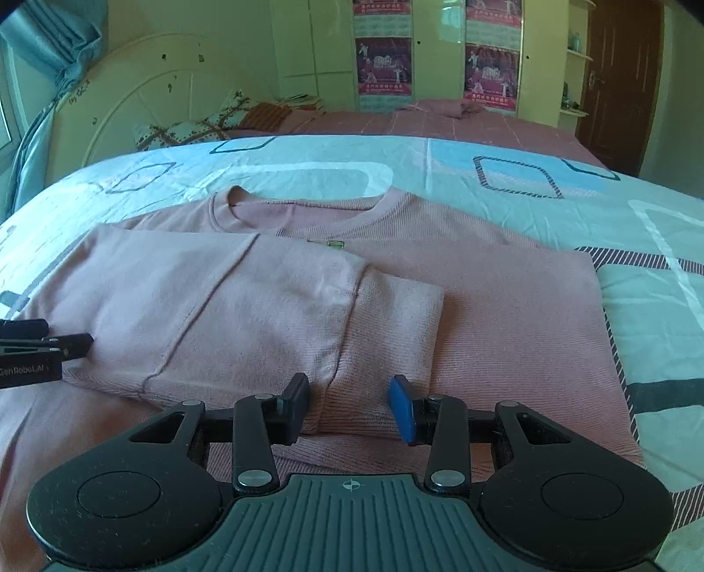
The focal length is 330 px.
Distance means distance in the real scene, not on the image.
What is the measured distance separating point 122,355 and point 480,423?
20.9 cm

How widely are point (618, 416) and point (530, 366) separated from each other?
64 mm

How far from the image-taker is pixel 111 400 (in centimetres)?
15.6

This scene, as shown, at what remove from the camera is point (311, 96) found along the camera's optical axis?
2087 mm

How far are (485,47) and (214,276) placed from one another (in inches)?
93.85

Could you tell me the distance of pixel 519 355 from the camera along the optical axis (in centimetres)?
16.7

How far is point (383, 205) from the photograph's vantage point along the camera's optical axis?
0.282 m

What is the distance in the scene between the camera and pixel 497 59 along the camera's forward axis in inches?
63.12

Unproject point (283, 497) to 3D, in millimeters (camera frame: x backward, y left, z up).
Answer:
(-52, 13, -35)

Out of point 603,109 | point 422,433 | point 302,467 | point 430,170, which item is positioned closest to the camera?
point 422,433

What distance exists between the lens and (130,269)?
0.246 meters

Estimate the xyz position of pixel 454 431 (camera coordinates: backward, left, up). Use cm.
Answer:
(-7.5, -2.6, -3.2)

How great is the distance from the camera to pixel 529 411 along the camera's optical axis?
79 millimetres

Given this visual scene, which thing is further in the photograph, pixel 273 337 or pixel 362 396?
pixel 273 337

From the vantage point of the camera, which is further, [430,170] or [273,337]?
[430,170]

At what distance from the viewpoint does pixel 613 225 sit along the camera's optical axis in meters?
0.267

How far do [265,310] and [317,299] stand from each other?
31mm

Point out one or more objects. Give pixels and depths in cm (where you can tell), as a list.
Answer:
- dark door (616, 79)
- cuff (396, 317): 18.3 cm
- pink blanket (440, 119): 133.2 cm
